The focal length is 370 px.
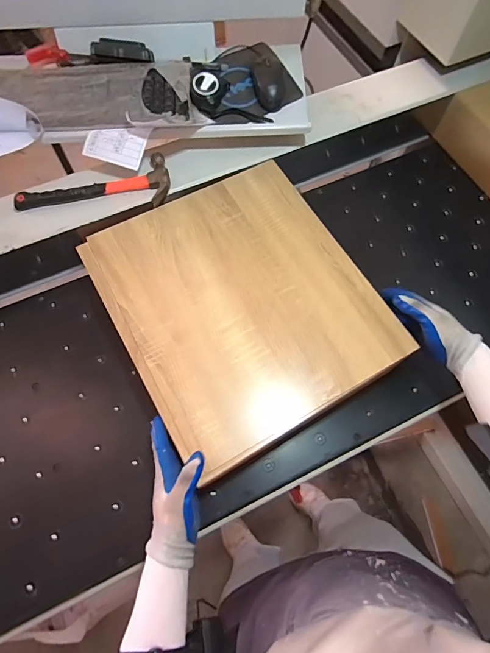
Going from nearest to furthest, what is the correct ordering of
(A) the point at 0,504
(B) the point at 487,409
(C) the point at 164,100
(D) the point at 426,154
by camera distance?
(B) the point at 487,409
(A) the point at 0,504
(C) the point at 164,100
(D) the point at 426,154

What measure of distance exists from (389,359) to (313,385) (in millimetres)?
126

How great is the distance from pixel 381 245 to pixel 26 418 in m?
0.757

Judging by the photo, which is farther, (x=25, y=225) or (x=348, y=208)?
(x=348, y=208)

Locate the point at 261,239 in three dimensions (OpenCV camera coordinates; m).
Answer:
(0.029, -0.152, 0.649)

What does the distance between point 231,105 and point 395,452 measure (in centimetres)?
139.5

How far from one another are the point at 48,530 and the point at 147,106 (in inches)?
28.69

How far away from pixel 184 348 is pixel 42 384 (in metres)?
0.295

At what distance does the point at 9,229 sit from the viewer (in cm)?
66.2

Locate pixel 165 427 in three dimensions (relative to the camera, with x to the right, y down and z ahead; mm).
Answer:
(-114, 145, 533)

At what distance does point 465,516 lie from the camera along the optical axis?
4.627ft

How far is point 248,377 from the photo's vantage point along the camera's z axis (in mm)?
561

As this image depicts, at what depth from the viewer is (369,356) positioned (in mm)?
574

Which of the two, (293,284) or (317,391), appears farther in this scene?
(293,284)

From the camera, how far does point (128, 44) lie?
2.209ft

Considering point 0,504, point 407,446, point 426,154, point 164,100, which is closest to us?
point 0,504

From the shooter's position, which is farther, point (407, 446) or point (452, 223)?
point (407, 446)

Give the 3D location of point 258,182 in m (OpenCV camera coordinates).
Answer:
(0.026, -0.270, 0.694)

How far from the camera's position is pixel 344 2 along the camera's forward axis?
0.887m

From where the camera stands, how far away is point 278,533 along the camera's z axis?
140.1 cm

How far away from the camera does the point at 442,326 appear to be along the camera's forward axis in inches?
21.51

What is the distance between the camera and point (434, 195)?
82.9 centimetres

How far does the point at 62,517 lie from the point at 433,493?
54.87 inches
